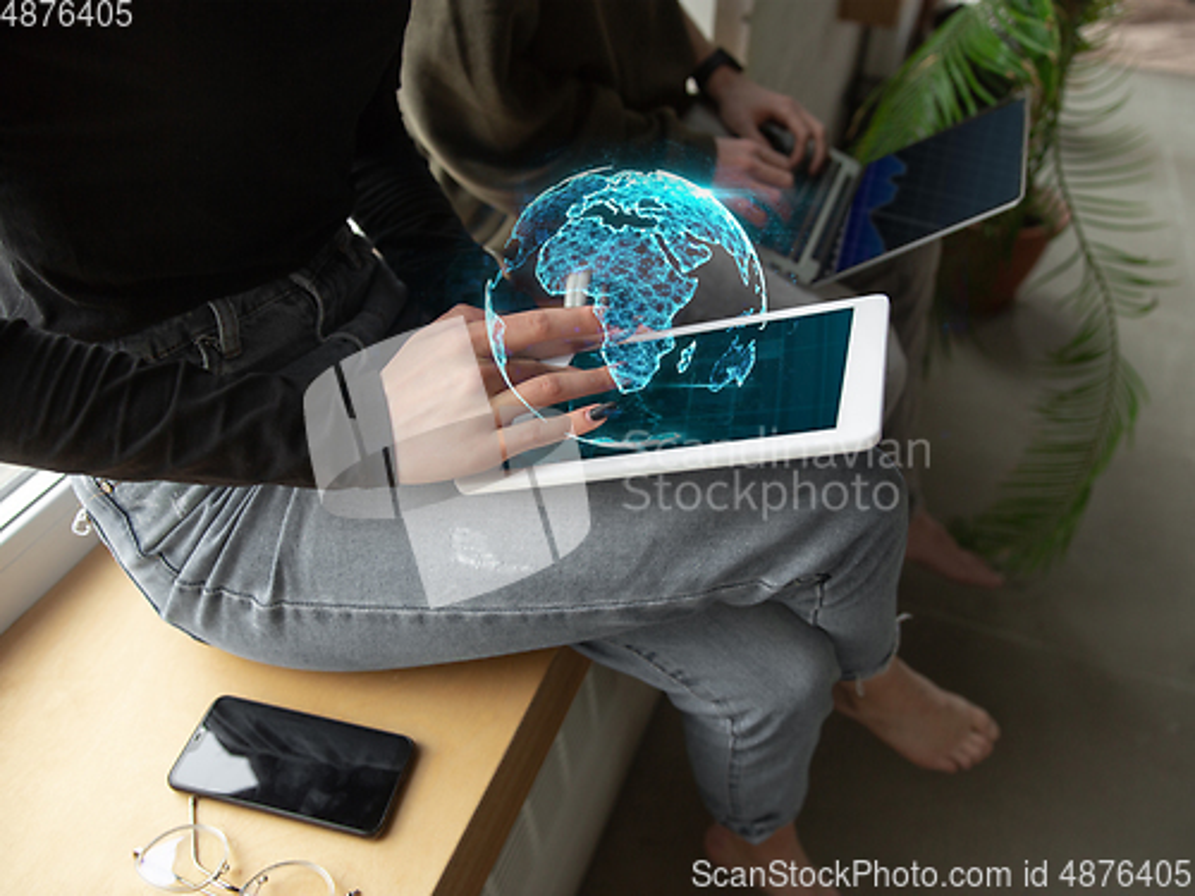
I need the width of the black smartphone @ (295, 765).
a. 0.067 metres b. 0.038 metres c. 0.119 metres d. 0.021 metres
a.
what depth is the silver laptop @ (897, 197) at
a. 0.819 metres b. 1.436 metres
a.
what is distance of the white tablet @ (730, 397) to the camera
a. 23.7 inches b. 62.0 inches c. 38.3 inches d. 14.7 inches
a.
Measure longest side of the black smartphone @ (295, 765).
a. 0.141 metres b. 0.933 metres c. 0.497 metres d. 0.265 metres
a.
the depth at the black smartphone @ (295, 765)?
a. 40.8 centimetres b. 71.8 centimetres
b.
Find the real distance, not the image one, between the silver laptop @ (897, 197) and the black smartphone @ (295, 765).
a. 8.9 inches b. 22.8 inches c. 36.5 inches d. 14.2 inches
b.
